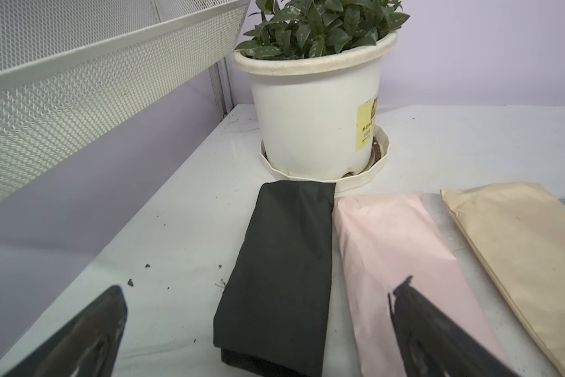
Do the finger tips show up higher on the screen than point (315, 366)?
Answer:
yes
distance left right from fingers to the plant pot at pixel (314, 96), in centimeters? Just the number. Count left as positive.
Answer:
-4.4
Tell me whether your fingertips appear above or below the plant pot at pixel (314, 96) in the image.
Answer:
below
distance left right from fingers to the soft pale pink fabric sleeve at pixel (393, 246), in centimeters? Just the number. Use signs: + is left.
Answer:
-10.1
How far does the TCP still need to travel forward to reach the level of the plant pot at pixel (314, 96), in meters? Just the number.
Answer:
0.170
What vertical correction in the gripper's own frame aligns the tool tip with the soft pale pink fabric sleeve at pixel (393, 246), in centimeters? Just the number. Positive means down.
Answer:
7.0
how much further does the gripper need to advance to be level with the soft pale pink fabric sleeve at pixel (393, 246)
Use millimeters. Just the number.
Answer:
92
